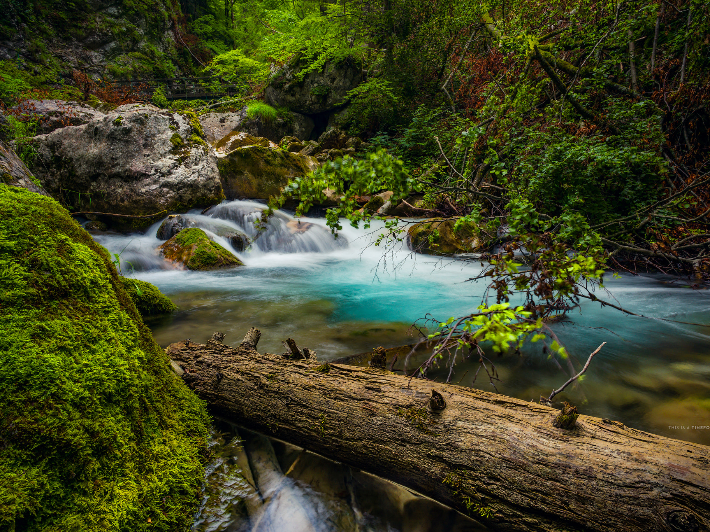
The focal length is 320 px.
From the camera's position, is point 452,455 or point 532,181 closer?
point 452,455

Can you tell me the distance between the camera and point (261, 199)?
1176 centimetres

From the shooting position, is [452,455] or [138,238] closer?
[452,455]

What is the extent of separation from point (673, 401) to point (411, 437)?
2.99m

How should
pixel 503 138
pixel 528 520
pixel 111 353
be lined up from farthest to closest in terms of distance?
1. pixel 503 138
2. pixel 111 353
3. pixel 528 520

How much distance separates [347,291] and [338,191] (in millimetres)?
4818

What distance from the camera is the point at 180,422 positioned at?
77.8 inches

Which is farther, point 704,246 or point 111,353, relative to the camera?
point 704,246

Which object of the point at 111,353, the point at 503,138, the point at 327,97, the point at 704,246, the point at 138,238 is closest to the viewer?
the point at 111,353

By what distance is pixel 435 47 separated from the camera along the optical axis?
1354cm

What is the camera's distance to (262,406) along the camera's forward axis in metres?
2.13

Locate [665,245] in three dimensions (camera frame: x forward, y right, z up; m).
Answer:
(4.88, 4.94, 0.33)

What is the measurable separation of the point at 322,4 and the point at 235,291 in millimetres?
18940

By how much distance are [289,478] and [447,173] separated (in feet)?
11.4

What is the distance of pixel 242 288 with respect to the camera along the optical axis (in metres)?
6.65

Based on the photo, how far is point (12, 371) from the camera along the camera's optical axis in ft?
4.55

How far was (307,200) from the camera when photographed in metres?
2.22

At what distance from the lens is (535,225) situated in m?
2.54

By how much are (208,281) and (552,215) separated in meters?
7.35

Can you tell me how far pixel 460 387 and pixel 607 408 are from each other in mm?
1953

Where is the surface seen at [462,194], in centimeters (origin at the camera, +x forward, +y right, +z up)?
(409, 140, 93)

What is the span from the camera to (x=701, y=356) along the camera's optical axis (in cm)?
374

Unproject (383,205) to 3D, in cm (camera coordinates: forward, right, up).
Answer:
(1053, 98, 201)
